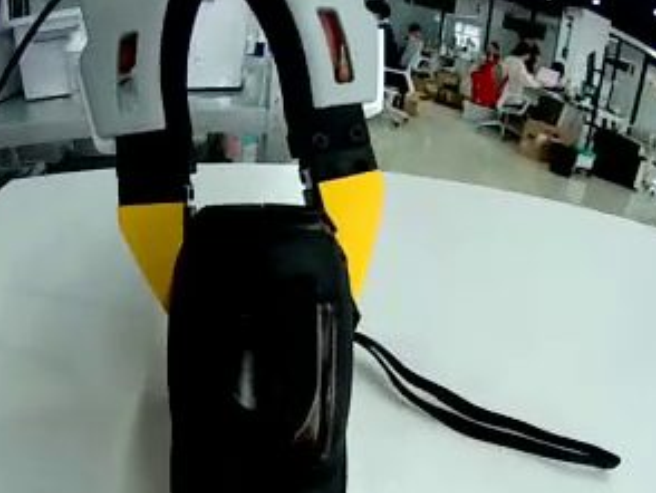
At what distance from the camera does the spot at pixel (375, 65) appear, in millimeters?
147 millimeters from the camera.
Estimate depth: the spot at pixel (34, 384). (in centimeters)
Approximately 16.9 centimeters.
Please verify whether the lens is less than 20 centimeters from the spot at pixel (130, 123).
yep
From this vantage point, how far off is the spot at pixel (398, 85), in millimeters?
Estimated at 4242 millimeters.
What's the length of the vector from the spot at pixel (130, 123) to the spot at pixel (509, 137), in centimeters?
Somewhere around 507.9 centimeters.
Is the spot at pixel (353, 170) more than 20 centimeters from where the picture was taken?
nope
